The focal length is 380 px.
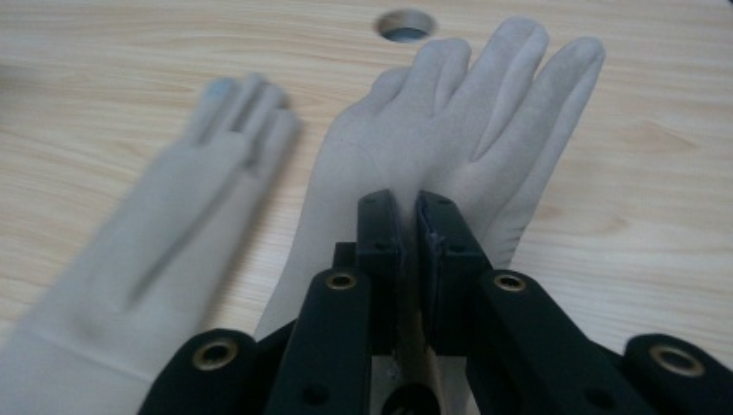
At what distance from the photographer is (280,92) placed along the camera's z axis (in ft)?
0.87

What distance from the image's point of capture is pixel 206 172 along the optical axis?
0.20 meters

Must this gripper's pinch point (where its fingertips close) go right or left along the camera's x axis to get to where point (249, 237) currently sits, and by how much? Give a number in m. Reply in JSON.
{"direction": "left", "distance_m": 0.071}

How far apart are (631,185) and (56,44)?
448 millimetres

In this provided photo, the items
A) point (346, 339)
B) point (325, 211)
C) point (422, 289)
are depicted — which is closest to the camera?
point (346, 339)

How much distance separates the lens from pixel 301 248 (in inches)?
5.58

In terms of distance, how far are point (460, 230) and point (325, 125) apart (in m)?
0.18

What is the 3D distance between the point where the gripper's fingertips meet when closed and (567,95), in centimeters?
8.3

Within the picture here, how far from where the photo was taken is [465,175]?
0.13 metres

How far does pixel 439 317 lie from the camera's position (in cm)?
7.9

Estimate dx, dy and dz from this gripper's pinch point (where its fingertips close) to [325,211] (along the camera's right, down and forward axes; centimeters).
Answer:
(-2.4, -0.5, 3.2)

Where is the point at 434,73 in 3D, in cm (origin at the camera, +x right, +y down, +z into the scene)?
(2.9, -5.7, 16.1)

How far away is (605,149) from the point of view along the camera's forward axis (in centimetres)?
22.3

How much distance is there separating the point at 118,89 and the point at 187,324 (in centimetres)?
20.7

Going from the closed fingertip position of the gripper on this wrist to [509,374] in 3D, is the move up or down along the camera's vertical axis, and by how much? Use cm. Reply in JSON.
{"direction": "down", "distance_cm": 1.9}

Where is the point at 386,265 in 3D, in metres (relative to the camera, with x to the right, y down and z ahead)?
(0.004, 0.012, 0.077)

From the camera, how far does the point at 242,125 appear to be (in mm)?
230

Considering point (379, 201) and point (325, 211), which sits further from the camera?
point (325, 211)

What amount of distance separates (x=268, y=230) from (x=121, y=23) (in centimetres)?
27.8

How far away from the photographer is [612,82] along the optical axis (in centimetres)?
25.6

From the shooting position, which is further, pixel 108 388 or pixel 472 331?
pixel 108 388

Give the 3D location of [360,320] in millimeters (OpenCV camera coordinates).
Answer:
(-1, 19, 62)

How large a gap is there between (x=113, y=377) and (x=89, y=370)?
0.01 m

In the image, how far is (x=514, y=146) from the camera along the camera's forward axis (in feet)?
0.43

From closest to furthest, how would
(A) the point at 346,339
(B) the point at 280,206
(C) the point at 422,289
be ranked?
(A) the point at 346,339, (C) the point at 422,289, (B) the point at 280,206

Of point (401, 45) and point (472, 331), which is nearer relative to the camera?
point (472, 331)

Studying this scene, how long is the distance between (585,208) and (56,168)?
319 millimetres
